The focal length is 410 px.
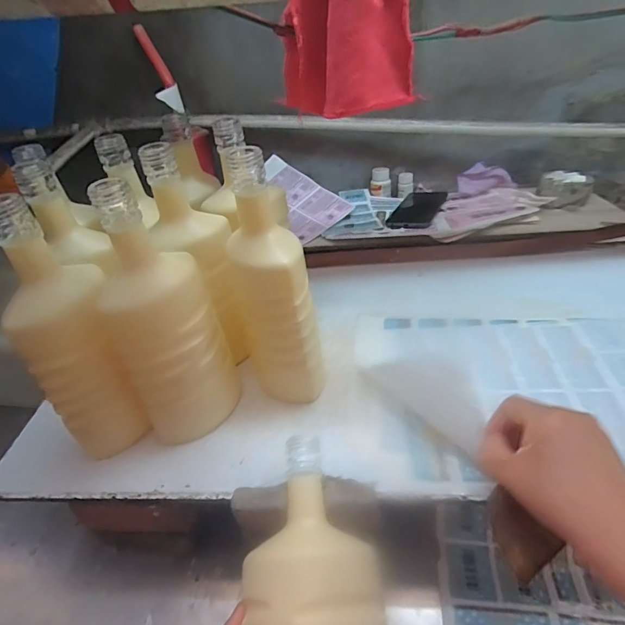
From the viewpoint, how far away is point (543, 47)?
67.8 cm

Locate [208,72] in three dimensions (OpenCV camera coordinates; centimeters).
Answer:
(-18.2, -42.0, 71.5)

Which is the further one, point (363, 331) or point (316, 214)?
point (316, 214)

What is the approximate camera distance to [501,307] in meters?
0.526

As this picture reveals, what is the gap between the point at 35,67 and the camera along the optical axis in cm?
78.8

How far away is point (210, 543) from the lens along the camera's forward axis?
450 mm

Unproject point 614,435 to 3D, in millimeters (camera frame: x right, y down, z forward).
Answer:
(274, 111, 371)

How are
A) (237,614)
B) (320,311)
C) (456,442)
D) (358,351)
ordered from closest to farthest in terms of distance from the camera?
1. (237,614)
2. (456,442)
3. (358,351)
4. (320,311)

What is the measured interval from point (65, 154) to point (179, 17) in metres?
0.288

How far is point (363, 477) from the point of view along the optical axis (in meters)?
0.364

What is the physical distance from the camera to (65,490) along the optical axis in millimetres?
393

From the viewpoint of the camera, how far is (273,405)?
1.461ft

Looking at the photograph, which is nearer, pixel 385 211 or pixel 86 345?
pixel 86 345

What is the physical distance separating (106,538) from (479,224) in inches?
26.05

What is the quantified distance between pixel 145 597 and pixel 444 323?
1.461 ft

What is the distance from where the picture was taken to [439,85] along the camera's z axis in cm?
73.6

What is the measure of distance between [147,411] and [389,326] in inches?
11.82

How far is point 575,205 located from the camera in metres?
0.697

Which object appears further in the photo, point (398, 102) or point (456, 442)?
point (398, 102)

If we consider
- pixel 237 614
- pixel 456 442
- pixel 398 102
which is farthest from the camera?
pixel 398 102

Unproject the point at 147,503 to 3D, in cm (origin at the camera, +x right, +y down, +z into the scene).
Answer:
(-15.6, 18.0, 38.4)

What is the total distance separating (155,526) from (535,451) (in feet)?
1.129

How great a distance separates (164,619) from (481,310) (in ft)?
1.609
